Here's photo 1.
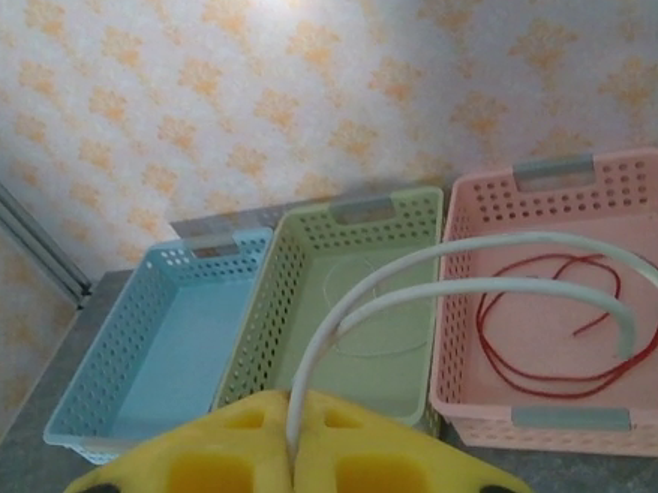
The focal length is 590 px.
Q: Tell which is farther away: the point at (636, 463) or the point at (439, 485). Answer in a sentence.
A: Checking the point at (636, 463) against the point at (439, 485), the farther from the camera turns out to be the point at (636, 463).
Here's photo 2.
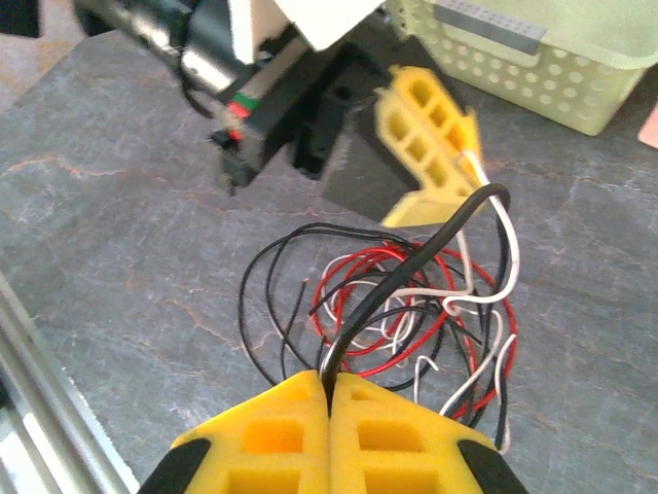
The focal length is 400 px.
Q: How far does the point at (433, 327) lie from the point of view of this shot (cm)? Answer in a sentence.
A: Measured from the camera, the point at (433, 327) is 26.8 centimeters away.
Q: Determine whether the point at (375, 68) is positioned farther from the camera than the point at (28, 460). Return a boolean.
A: False
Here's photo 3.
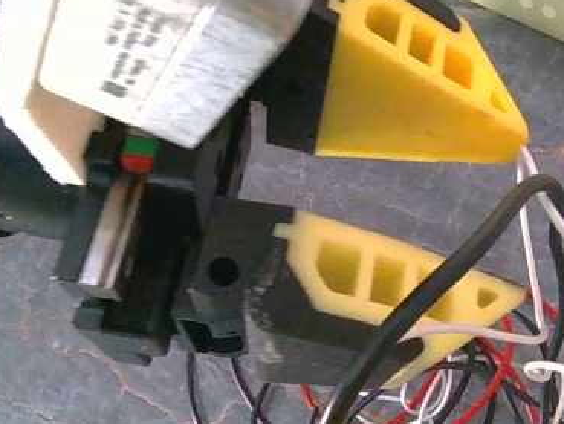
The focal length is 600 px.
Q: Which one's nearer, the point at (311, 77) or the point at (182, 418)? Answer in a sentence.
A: In the comparison between the point at (311, 77) and the point at (182, 418), the closer to the camera is the point at (311, 77).
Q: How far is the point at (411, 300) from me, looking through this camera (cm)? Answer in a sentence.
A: From the lens, the point at (411, 300) is about 9.3 centimeters away.
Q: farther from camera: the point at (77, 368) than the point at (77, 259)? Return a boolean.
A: True
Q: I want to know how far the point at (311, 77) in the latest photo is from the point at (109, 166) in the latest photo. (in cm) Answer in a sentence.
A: Between the point at (311, 77) in the latest photo and the point at (109, 166) in the latest photo, the distance is 6.3 centimeters.
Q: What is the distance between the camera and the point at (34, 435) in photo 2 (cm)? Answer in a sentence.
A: The depth of the point at (34, 435) in photo 2 is 32.7 centimeters.
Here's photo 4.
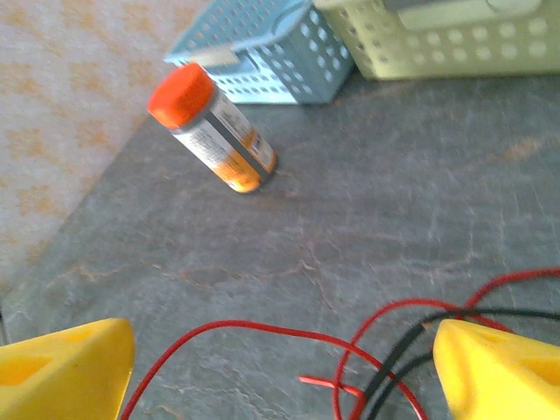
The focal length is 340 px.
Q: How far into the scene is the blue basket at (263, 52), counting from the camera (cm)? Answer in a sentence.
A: Seen from the camera, the blue basket at (263, 52) lies at a depth of 28.5 centimeters.
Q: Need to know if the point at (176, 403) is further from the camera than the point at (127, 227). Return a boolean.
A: False
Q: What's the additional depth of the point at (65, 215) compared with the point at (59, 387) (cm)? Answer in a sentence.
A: From the camera, the point at (65, 215) is more distant than the point at (59, 387) by 52.7 centimeters.
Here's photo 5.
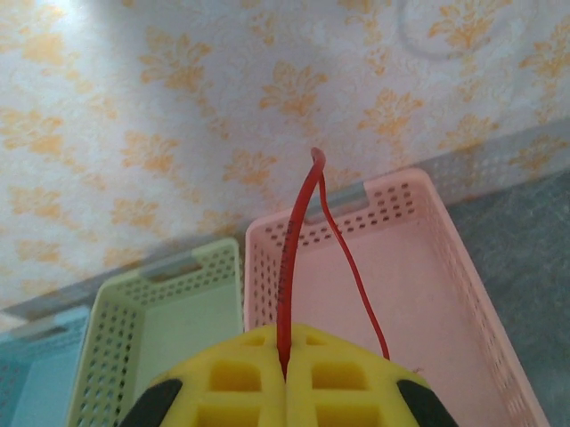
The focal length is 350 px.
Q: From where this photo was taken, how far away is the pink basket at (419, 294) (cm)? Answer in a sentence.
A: The pink basket at (419, 294) is at a depth of 37.1 centimeters.
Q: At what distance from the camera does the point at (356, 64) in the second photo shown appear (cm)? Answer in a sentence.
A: Looking through the camera, the point at (356, 64) in the second photo shown is about 14.5 centimeters away.
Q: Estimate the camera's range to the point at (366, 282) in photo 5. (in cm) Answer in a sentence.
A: From the lens, the point at (366, 282) in photo 5 is about 40.1 centimeters away.
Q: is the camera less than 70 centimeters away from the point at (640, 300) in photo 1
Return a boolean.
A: True
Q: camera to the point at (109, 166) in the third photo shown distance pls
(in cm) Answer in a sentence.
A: Along the camera's viewing axis, the point at (109, 166) in the third photo shown is 11.8 centimeters out.
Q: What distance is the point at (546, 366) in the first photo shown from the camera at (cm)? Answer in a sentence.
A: The camera sees the point at (546, 366) in the first photo shown at a depth of 56.5 centimeters.
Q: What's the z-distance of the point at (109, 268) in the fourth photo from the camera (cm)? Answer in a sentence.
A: The point at (109, 268) in the fourth photo has a depth from the camera of 37.8 centimeters.
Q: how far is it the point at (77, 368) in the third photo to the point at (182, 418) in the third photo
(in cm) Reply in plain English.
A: Straight-line distance, the point at (77, 368) in the third photo to the point at (182, 418) in the third photo: 7.5 centimeters.
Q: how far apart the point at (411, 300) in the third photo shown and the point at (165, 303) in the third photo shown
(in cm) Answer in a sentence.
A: The actual distance between the point at (411, 300) in the third photo shown and the point at (165, 303) in the third photo shown is close to 6.0 centimeters.
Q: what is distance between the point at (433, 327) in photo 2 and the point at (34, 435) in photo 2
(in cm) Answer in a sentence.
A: The segment joining the point at (433, 327) in photo 2 and the point at (34, 435) in photo 2 has a length of 33.3 centimeters.
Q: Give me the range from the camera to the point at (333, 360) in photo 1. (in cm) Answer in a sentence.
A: The point at (333, 360) in photo 1 appears at a camera distance of 66.3 centimeters.
